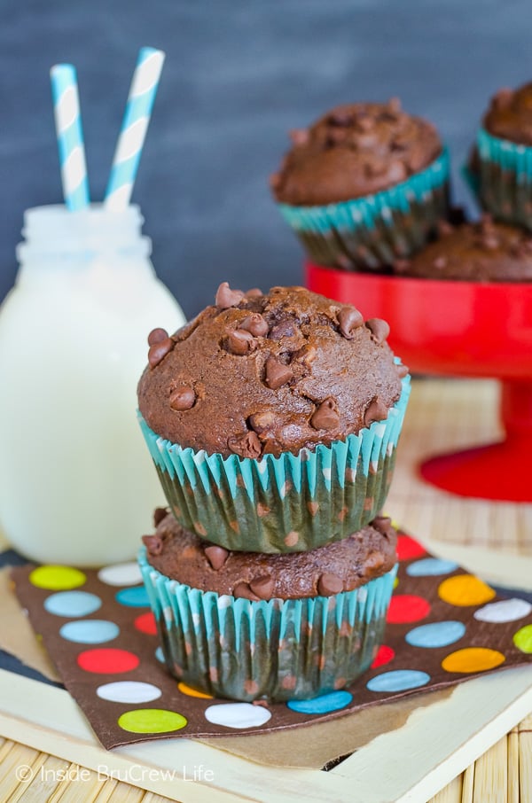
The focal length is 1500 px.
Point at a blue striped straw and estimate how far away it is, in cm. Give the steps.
Position in the image: (134, 128)
Endpoints: (114, 208), (153, 49)
Apparent span = √((153 - 114)² + (208 - 49)²) = 164 px
Physical span ≈ 5.4 cm
Distance = focal length × physical span / apparent span = 1500 × 5.4 / 164 = 49.4 cm
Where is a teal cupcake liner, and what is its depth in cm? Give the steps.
Position in the image: (282, 487)
Endpoints: (168, 501), (391, 474)
Apparent span = √((391 - 168)² + (501 - 474)²) = 225 px
Physical span ≈ 6.1 cm
Distance = focal length × physical span / apparent span = 1500 × 6.1 / 225 = 40.7 cm
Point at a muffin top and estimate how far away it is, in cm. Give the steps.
Position in the image: (269, 375)
Endpoints: (138, 388), (404, 367)
Apparent span = √((404 - 138)² + (388 - 367)²) = 267 px
Physical span ≈ 7.1 cm
Distance = focal length × physical span / apparent span = 1500 × 7.1 / 267 = 39.9 cm
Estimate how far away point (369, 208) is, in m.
0.568
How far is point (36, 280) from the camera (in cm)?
50.1
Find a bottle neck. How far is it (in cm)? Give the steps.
Position in the image: (81, 236)
Endpoints: (19, 245), (148, 237)
Apparent span = √((148 - 19)² + (245 - 237)²) = 129 px
Physical span ≈ 4.3 cm
Distance = focal length × physical span / apparent span = 1500 × 4.3 / 129 = 50.0 cm
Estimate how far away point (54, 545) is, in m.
0.511
